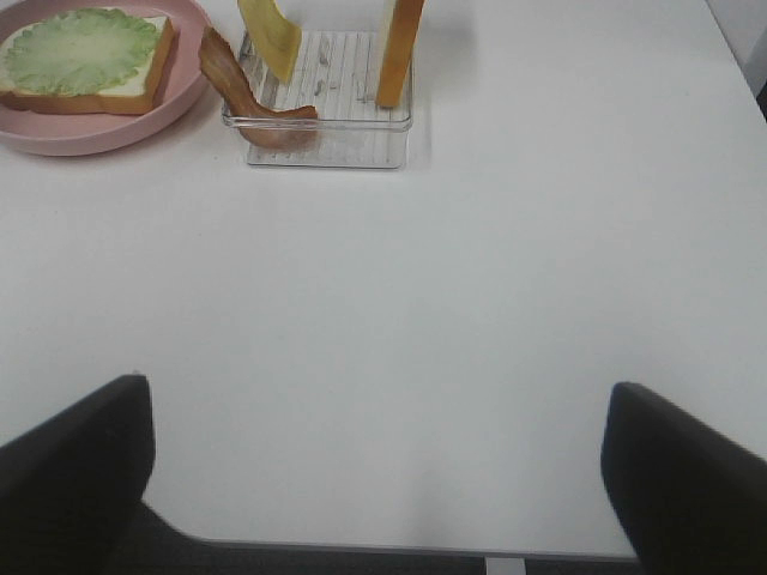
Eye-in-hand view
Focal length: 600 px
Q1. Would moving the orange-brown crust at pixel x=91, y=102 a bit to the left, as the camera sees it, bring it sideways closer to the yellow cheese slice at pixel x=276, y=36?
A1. no

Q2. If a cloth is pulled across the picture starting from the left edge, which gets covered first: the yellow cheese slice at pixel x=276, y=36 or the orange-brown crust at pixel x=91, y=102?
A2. the orange-brown crust

